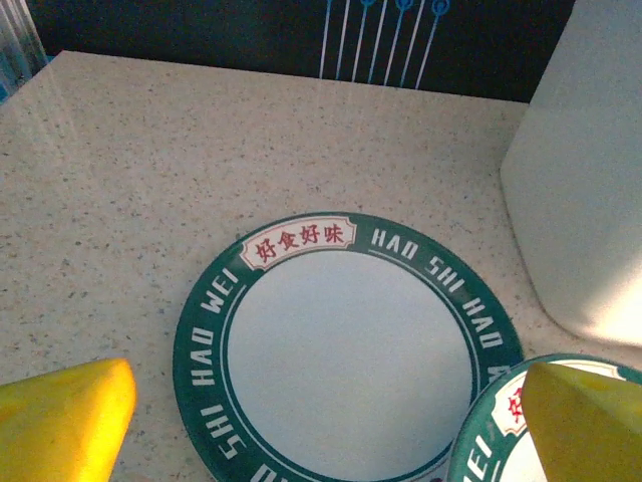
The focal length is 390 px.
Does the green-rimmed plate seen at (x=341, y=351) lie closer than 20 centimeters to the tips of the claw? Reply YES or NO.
YES
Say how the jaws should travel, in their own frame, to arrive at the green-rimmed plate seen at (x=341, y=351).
0.8 centimeters right / 7.8 centimeters down / 9.5 centimeters forward
